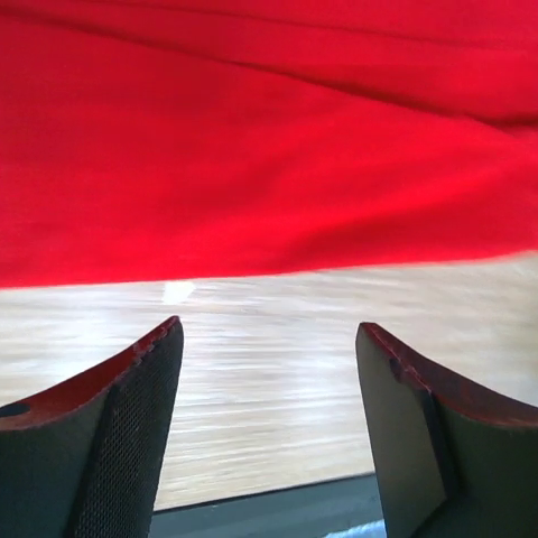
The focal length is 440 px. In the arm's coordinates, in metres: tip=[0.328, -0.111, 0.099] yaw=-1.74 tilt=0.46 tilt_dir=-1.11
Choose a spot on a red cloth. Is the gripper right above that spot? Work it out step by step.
Red cloth: at (113, 140)
Spot straight below the gripper: (211, 218)
Error right in the picture ≈ -0.037 m
Error up in the picture ≈ 0.042 m
Picture right, in the arm's axes = (cos(yaw), sin(yaw)) = (cos(-1.74), sin(-1.74)) = (-0.168, -0.986)
Picture up, in the arm's axes = (-sin(yaw), cos(yaw)) = (0.986, -0.168)
Move = error right × picture right + error up × picture up = -0.037 × (-0.168, -0.986) + 0.042 × (0.986, -0.168) = (0.048, 0.029) m
Goal = tip + move = (0.328, -0.111) + (0.048, 0.029) = (0.376, -0.082) m
Distance to move = √(0.048² + 0.029²) = 0.056 m
Lined up (within 0.02 m)? 0.056 ≥ 0.02, so no
